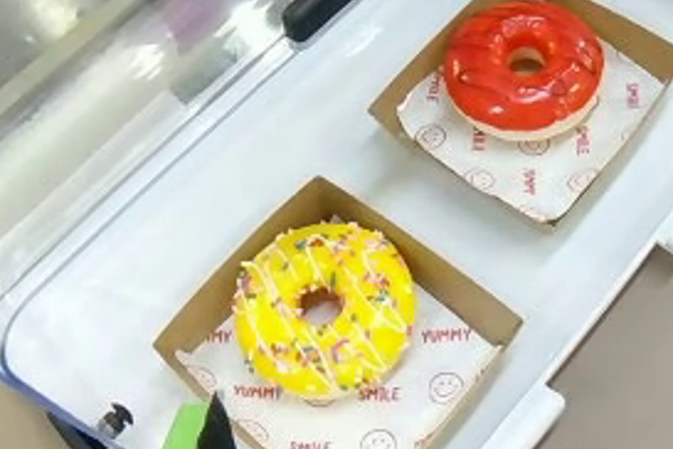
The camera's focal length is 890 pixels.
> Suppose a robot must pull the red-glazed donut at (521,65), not push it, so it ends up further off-centre in the image. Which side of the red-glazed donut at (521,65) should the gripper hold, right or left?
Right
> If you cropped inward from the right edge of this photo, which would be cut off first, the yellow donut at (341,262) or the red-glazed donut at (521,65)?
The red-glazed donut
> Plotting raw top-origin pixel (x, y) centers on a standard y-up chart, which point sits nearer the chart's bottom, the red-glazed donut at (521,65) or the yellow donut at (341,262)?
The red-glazed donut
